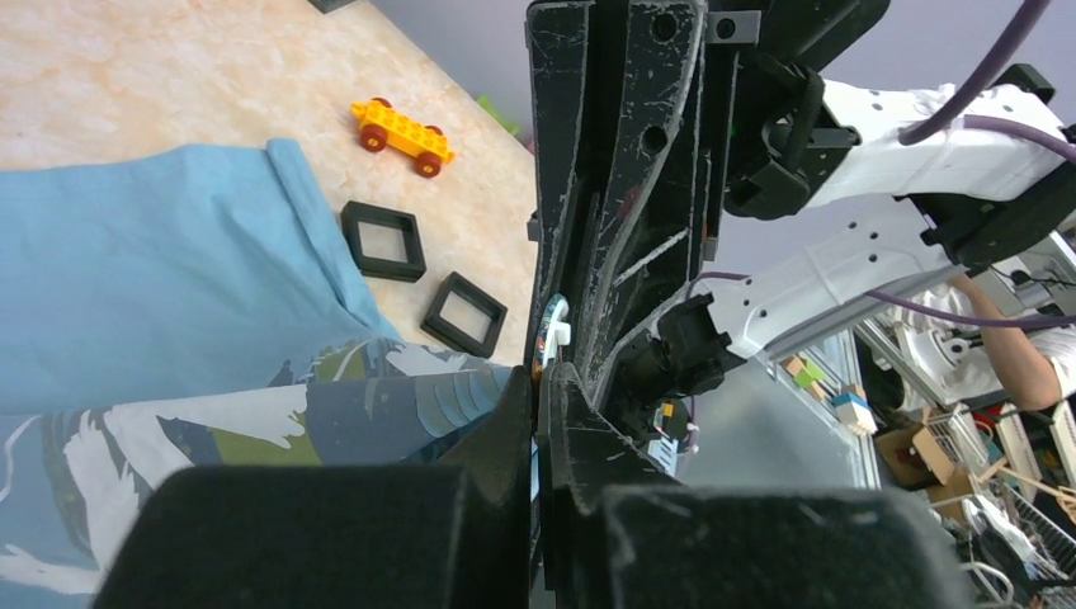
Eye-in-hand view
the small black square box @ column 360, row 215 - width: 7 cm
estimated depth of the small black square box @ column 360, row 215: 52 cm
